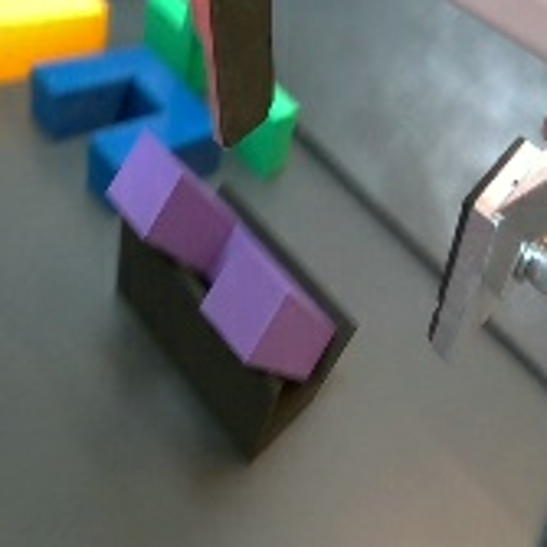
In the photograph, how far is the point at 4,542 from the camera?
22.2 cm

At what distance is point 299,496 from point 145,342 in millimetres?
112

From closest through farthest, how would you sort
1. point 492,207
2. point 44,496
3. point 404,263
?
1. point 492,207
2. point 44,496
3. point 404,263

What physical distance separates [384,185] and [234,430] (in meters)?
0.25

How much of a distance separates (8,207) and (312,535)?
24.2 centimetres

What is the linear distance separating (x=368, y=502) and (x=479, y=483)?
3.33 inches

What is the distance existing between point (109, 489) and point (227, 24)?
185 mm

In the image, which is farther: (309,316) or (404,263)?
(404,263)

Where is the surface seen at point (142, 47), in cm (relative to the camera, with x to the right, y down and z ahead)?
(-10.8, -14.0, 44.0)

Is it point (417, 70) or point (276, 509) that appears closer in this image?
point (276, 509)

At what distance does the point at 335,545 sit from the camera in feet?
0.86

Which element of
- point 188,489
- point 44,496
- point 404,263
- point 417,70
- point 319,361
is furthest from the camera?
point 417,70

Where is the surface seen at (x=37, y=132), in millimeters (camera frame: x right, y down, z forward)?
(-171, -76, 388)

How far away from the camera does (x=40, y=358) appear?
0.28 meters

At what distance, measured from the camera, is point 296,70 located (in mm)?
511

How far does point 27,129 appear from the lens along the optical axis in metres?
0.39

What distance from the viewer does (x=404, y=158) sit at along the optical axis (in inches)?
18.06

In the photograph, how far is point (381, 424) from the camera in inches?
12.63

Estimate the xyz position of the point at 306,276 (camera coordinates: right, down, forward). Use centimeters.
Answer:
(2.1, 0.2, 32.5)

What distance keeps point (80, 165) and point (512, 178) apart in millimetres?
335

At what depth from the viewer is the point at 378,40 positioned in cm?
48.7

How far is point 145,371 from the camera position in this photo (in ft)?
0.96

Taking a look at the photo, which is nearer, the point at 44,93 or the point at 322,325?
the point at 322,325
